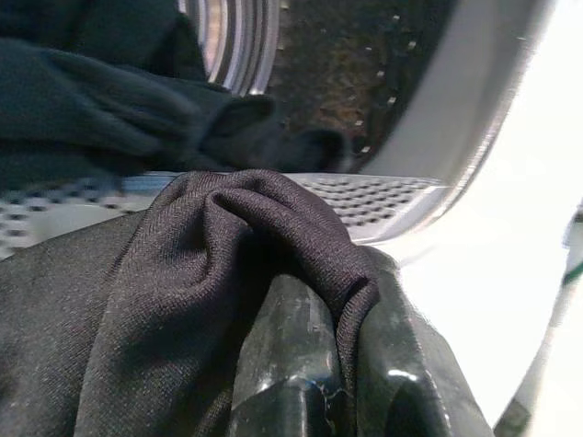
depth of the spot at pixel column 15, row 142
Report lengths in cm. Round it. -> It's about 11 centimeters away.
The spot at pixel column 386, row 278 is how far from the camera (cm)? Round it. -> Depth: 7 centimeters.
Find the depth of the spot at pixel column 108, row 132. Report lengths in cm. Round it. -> Approximately 11 centimeters.
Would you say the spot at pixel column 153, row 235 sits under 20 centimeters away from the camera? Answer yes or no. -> yes
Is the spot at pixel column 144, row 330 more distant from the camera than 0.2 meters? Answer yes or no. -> no
